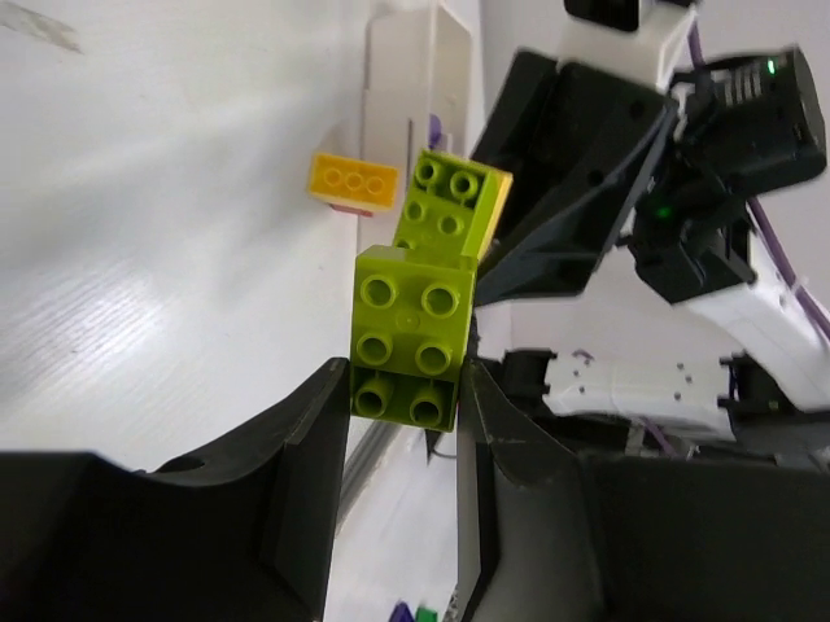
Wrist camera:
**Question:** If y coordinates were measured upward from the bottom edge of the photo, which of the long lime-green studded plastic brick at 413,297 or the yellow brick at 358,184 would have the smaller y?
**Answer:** the long lime-green studded plastic brick

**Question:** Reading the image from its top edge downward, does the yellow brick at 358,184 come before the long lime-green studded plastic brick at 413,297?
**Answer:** yes

